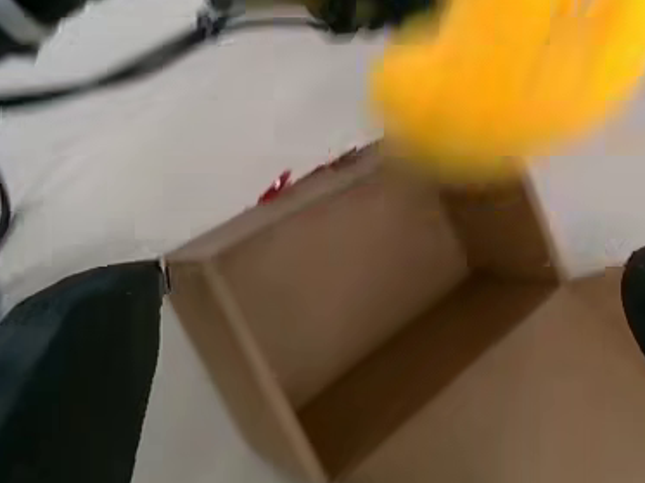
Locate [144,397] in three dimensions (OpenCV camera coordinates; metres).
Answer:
(-0.024, 0.021, 0.094)

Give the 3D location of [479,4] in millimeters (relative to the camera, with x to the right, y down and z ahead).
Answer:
(36, -54, 152)

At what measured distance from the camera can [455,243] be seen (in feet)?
1.092

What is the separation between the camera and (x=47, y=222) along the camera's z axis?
0.422 meters

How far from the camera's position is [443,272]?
0.330 meters

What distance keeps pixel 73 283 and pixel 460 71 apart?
11.0cm

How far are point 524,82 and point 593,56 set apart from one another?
1.7cm

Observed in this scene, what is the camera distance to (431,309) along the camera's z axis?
325 mm

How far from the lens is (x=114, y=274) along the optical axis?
0.090 meters

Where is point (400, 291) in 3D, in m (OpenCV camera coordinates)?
(0.036, 0.023, 0.315)

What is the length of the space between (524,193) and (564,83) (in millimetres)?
140

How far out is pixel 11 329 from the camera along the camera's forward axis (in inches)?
2.84

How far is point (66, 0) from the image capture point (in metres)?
0.287

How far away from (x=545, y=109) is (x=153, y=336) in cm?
10.9

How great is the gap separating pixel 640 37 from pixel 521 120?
3.3cm

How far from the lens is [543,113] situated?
161mm

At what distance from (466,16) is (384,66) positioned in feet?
0.090

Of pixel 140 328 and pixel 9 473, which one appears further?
pixel 140 328

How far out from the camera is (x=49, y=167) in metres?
0.463
